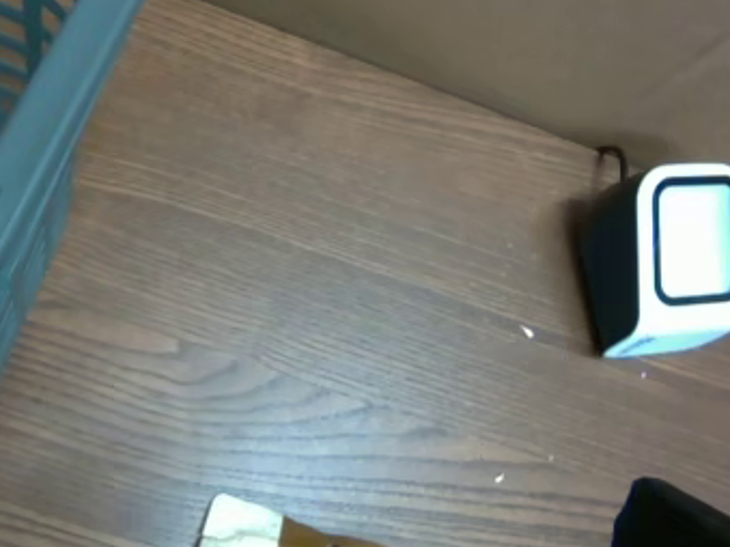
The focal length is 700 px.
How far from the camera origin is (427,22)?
0.511m

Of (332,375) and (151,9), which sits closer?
(332,375)

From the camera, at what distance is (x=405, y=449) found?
1.541 ft

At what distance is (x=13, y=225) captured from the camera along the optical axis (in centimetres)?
16.0

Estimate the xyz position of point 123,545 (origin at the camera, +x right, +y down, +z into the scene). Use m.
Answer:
(-0.141, 0.159, 0.392)

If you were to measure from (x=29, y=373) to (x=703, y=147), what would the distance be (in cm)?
51.7

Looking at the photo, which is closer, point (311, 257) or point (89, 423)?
point (89, 423)

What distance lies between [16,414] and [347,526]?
8.45 inches

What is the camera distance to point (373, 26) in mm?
523

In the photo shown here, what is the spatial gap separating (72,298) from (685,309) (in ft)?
1.317

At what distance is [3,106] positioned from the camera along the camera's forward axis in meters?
0.370

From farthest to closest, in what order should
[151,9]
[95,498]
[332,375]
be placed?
[151,9] → [332,375] → [95,498]

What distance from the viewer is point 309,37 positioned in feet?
1.768

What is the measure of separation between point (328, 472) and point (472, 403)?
0.373ft

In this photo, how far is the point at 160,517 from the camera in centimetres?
40.3

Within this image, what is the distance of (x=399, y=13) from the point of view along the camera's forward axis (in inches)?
20.02

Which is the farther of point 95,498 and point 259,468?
point 259,468

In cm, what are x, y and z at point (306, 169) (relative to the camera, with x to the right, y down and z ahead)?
(-4.4, -7.6, 50.6)

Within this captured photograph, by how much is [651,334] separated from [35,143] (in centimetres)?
43.2

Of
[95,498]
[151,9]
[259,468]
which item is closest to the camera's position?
[95,498]

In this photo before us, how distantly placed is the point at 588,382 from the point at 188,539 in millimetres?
302

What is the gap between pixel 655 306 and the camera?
491 mm

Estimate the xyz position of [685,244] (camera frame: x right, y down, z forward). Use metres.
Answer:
(0.208, -0.019, 0.499)
